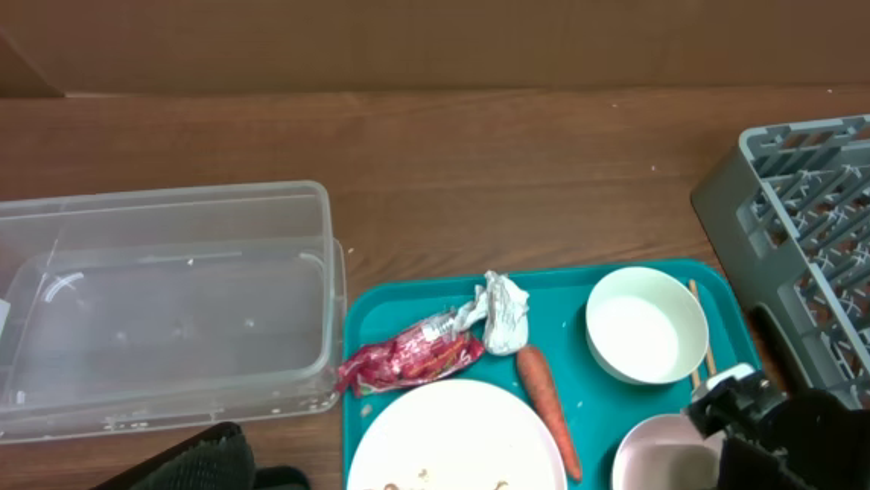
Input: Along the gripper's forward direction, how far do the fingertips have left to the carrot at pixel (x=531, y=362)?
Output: 313 mm
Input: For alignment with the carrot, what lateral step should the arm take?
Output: 42 mm right
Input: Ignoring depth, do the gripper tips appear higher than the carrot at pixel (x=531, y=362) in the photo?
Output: No
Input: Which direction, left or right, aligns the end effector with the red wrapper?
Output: Left
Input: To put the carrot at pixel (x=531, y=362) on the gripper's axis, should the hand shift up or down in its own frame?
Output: Down
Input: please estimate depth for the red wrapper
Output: 472 mm
